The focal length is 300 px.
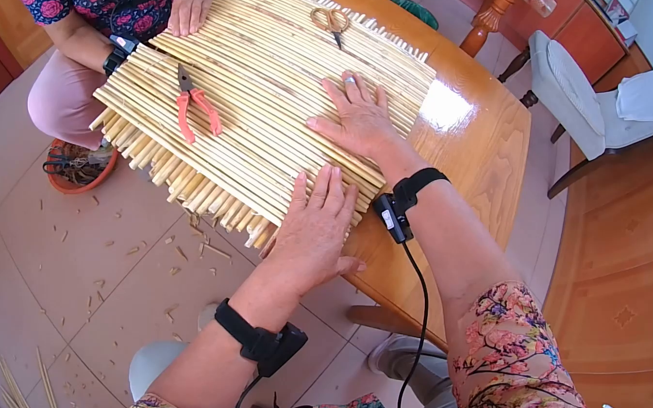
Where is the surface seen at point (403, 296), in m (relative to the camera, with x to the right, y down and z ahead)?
(0.111, 0.128, 0.396)

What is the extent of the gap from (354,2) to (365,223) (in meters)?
0.514

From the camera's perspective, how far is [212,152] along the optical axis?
36.8cm

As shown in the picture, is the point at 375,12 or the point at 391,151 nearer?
the point at 391,151

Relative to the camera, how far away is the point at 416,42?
1.913ft

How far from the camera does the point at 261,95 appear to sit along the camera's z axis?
41.4 centimetres

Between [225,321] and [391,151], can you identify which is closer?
[225,321]

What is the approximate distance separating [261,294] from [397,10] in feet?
2.298

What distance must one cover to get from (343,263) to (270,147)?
0.593ft

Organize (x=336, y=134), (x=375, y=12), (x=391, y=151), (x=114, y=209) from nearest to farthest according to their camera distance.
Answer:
(x=391, y=151)
(x=336, y=134)
(x=375, y=12)
(x=114, y=209)

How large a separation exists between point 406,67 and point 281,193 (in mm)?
349

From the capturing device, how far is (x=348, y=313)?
80.7 cm

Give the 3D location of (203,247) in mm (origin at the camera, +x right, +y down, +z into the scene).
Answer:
(-333, 122, 764)

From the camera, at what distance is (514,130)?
1.925 feet

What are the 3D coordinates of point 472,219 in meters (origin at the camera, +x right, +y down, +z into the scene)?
(0.155, 0.017, 0.286)

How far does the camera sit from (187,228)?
770 millimetres

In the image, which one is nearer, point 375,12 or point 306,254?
point 306,254

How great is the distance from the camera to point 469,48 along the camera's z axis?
0.843m

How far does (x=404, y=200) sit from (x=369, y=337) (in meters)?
0.617

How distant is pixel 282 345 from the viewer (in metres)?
0.309

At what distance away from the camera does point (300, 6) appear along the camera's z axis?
1.657 ft

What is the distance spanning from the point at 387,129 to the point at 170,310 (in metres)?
0.693

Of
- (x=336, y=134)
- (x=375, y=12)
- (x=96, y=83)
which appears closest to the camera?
(x=336, y=134)
